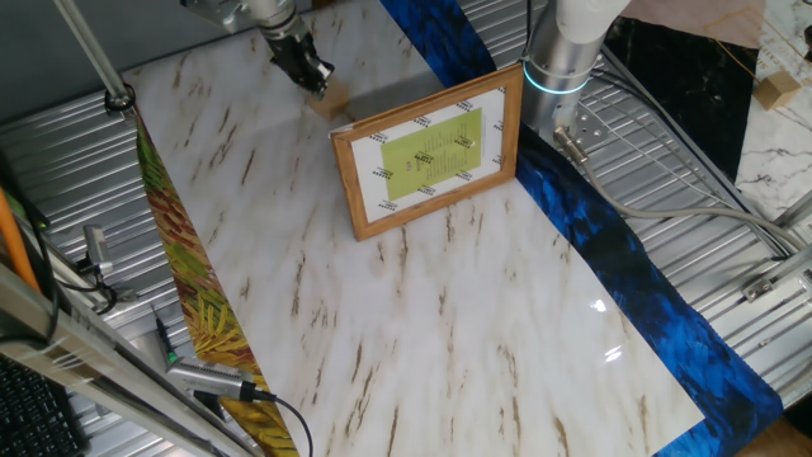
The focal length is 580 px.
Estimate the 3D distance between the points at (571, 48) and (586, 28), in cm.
4.8
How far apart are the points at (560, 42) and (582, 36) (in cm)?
3.8
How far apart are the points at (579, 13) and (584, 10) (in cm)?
0.8
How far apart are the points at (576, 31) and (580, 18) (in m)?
0.029
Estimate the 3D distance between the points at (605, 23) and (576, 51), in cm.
6.6
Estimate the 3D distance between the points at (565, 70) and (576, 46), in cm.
5.7
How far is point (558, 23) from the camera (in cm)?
94.5
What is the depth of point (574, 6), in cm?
89.6
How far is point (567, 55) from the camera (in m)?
0.993
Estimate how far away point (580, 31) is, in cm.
94.3
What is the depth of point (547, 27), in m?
0.978
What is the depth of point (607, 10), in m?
0.906
